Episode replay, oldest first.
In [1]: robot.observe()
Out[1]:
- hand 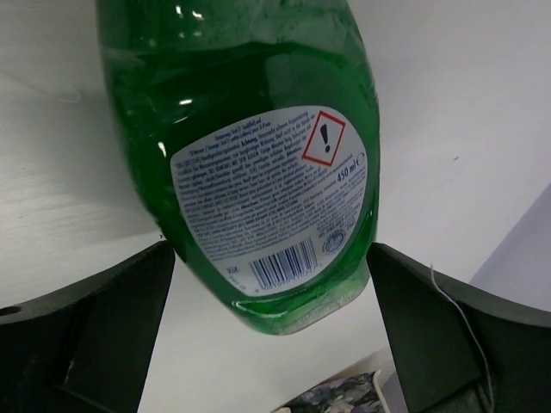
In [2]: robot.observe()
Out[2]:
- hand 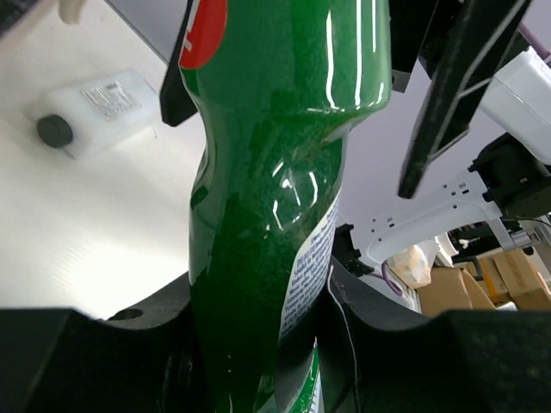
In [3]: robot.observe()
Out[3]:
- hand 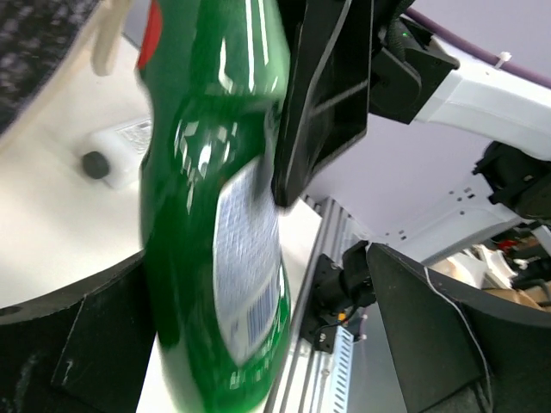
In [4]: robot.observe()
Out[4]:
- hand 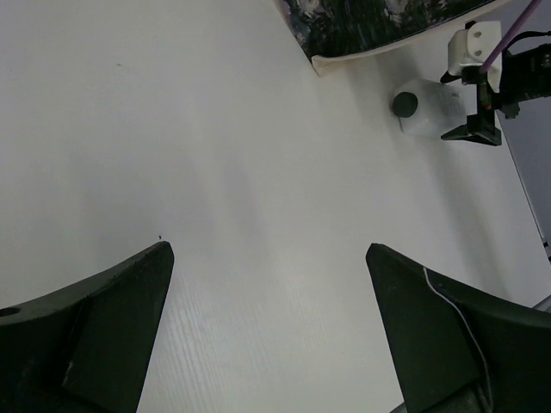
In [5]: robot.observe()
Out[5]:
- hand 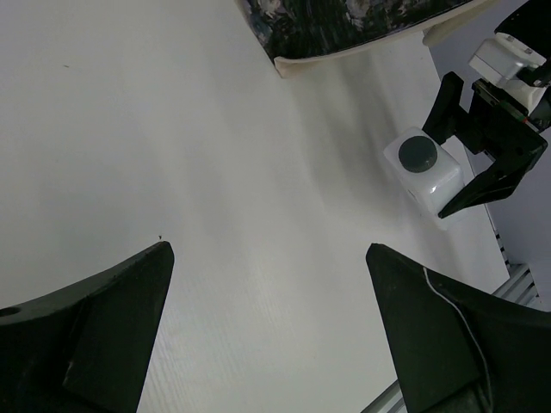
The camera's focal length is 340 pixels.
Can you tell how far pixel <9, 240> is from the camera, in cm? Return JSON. {"estimate_cm": 24.5}
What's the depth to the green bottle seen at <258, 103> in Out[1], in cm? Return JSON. {"estimate_cm": 9.3}
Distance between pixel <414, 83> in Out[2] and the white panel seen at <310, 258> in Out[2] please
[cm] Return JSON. {"estimate_cm": 70.0}
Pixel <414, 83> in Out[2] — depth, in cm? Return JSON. {"estimate_cm": 66.7}
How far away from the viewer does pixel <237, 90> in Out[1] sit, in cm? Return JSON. {"estimate_cm": 9.1}
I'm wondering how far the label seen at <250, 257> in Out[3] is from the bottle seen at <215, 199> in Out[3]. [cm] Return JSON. {"estimate_cm": 3.0}
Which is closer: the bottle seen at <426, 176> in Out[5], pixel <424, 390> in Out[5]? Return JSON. {"estimate": "pixel <424, 390> in Out[5]"}
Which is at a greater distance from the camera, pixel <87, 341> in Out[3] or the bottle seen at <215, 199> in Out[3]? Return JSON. {"estimate": "bottle seen at <215, 199> in Out[3]"}
